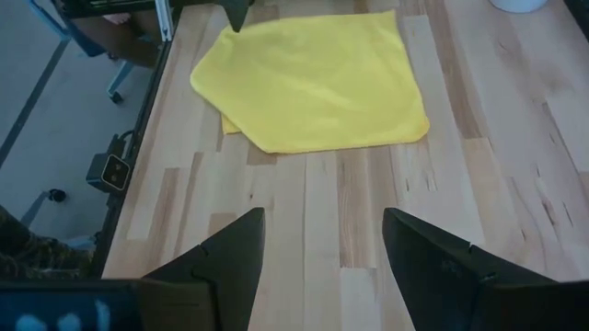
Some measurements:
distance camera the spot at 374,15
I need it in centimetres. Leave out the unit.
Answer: 55.7
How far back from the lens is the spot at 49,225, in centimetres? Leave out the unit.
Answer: 141.4
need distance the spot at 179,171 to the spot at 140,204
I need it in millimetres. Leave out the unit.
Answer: 73
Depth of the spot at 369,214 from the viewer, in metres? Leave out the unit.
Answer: 0.390
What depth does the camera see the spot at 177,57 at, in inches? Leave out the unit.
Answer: 22.7
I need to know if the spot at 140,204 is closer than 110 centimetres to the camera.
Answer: yes
